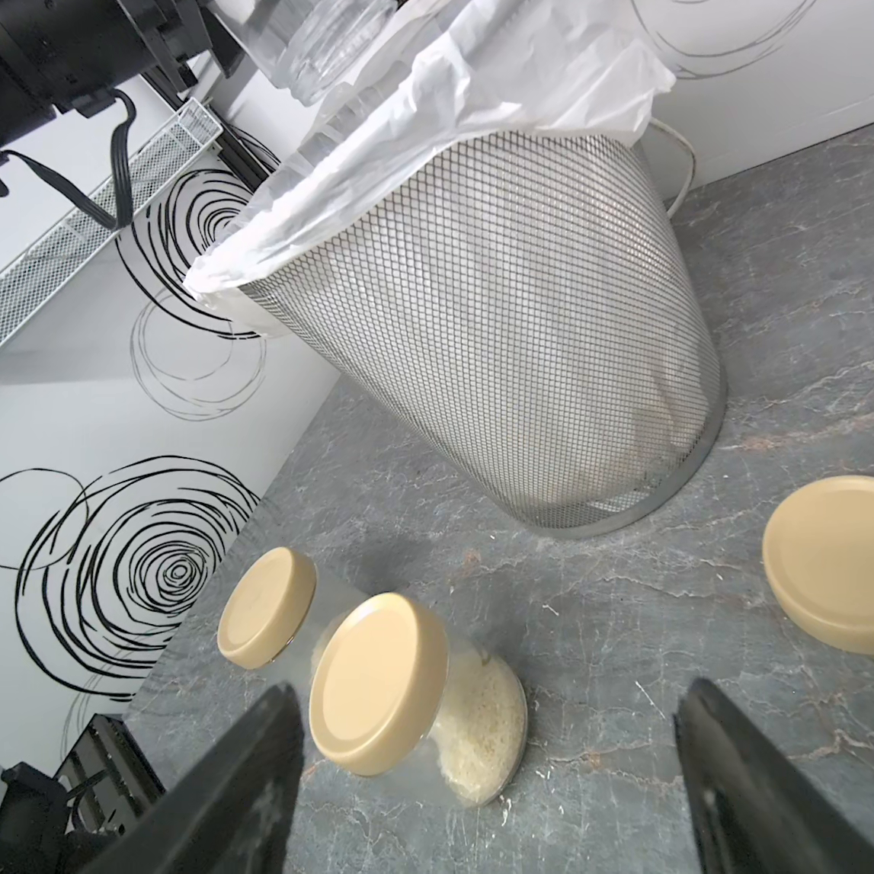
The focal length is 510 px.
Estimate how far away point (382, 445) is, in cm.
65.2
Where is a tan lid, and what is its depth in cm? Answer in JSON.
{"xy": [864, 561], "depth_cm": 25.1}
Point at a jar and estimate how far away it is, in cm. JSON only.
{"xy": [417, 704], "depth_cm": 25.4}
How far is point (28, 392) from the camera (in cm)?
65.3
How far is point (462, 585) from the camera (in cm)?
42.8
